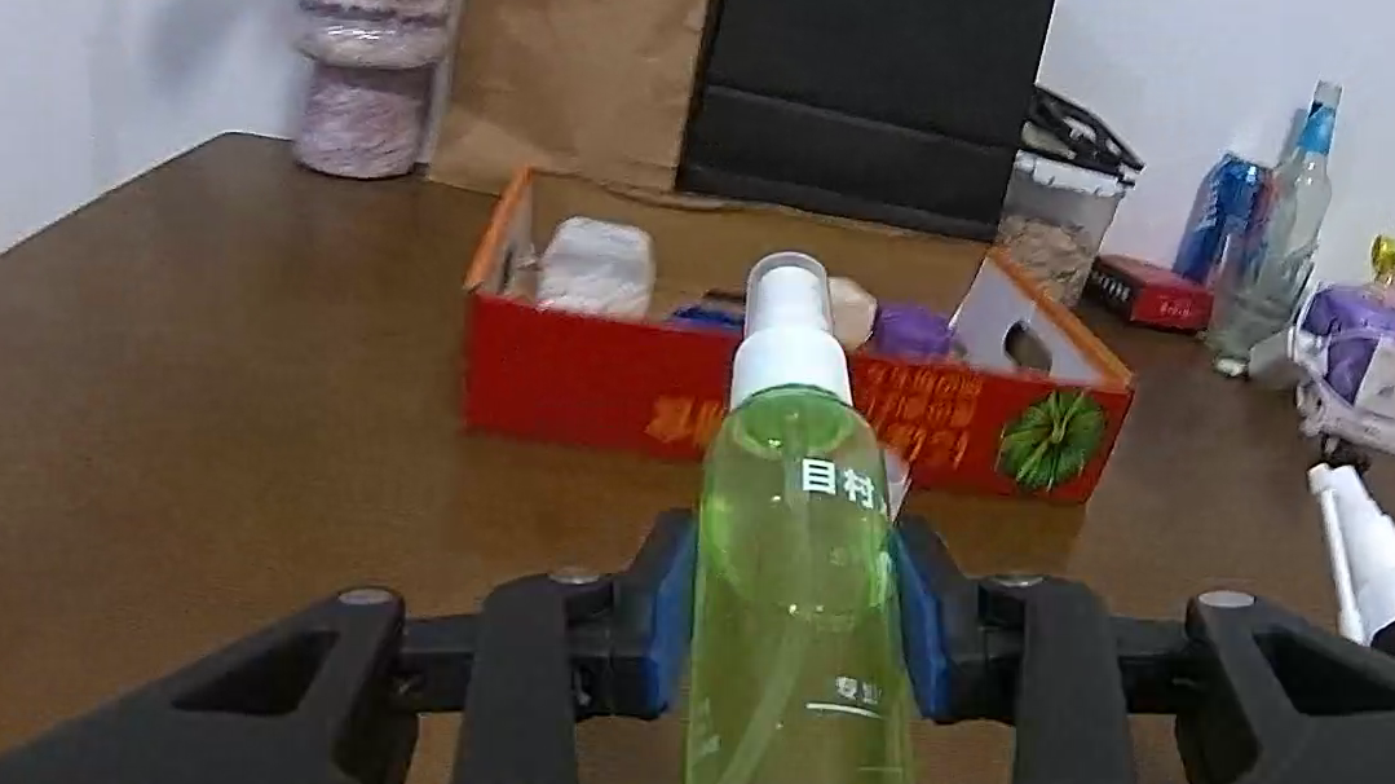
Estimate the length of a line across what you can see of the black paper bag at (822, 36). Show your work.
True span: about 26.1 cm
Endpoints: (708, 11), (1034, 83)
Span in the image = sqrt((1034 - 708)^2 + (83 - 11)^2) = 334 px
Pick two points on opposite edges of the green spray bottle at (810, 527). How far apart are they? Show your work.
True span: about 2.9 cm
Endpoints: (697, 526), (894, 529)
Span in the image = sqrt((894 - 697)^2 + (529 - 526)^2) = 197 px
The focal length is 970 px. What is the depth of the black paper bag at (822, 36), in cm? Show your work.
Distance = focal length * true span / span in the image = 970 * 26.1 / 334 = 75.8 cm
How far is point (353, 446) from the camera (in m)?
0.39
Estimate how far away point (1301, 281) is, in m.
0.83
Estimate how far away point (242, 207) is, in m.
0.60
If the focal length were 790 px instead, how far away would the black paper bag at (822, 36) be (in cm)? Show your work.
Distance = focal length * true span / span in the image = 790 * 26.1 / 334 = 61.7 cm
